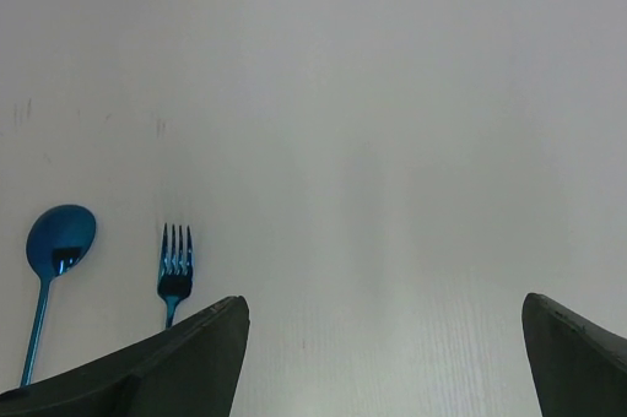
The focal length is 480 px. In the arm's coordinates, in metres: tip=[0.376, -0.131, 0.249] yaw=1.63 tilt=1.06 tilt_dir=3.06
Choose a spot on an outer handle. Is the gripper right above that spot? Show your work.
Outer handle: pixel (46, 282)
Going straight down, the gripper lands at: (313, 321)
Offset right in the picture ≈ -0.187 m
Offset up in the picture ≈ 0.025 m
Picture right, in the arm's axes = (cos(yaw), sin(yaw)) = (cos(1.63), sin(1.63)) = (-0.059, 0.998)
Picture up, in the arm's axes = (-sin(yaw), cos(yaw)) = (-0.998, -0.059)
Move = offset right × picture right + offset up × picture up = -0.187 × (-0.059, 0.998) + 0.025 × (-0.998, -0.059) = (-0.014, -0.188) m
New position = tip + move = (0.376, -0.131) + (-0.014, -0.188) = (0.362, -0.319) m
Length of the move = √((-0.014)² + (-0.188)²) = 0.189 m
Lined up (within 0.02 m)? 0.189 ≥ 0.02, so no
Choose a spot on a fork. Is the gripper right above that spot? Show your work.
Fork: pixel (176, 266)
Going straight down, the gripper lands at: (313, 321)
Offset right in the picture ≈ -0.103 m
Offset up in the picture ≈ 0.039 m
Picture right, in the arm's axes = (cos(yaw), sin(yaw)) = (cos(1.63), sin(1.63)) = (-0.059, 0.998)
Picture up, in the arm's axes = (-sin(yaw), cos(yaw)) = (-0.998, -0.059)
Move = offset right × picture right + offset up × picture up = -0.103 × (-0.059, 0.998) + 0.039 × (-0.998, -0.059) = (-0.033, -0.105) m
New position = tip + move = (0.376, -0.131) + (-0.033, -0.105) = (0.343, -0.236) m
Length of the move = √((-0.033)² + (-0.105)²) = 0.110 m
Lined up (within 0.02 m)? 0.110 ≥ 0.02, so no
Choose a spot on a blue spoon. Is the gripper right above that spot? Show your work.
Blue spoon: pixel (61, 233)
Going straight down, the gripper lands at: (313, 321)
Offset right in the picture ≈ -0.180 m
Offset up in the picture ≈ 0.060 m
Picture right, in the arm's axes = (cos(yaw), sin(yaw)) = (cos(1.63), sin(1.63)) = (-0.059, 0.998)
Picture up, in the arm's axes = (-sin(yaw), cos(yaw)) = (-0.998, -0.059)
Move = offset right × picture right + offset up × picture up = -0.180 × (-0.059, 0.998) + 0.060 × (-0.998, -0.059) = (-0.049, -0.183) m
New position = tip + move = (0.376, -0.131) + (-0.049, -0.183) = (0.327, -0.314) m
Length of the move = √((-0.049)² + (-0.183)²) = 0.189 m
Lined up (within 0.02 m)? 0.189 ≥ 0.02, so no
